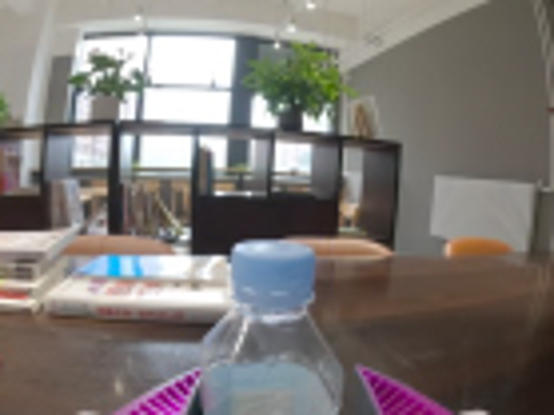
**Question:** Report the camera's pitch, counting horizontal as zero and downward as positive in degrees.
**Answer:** 6°

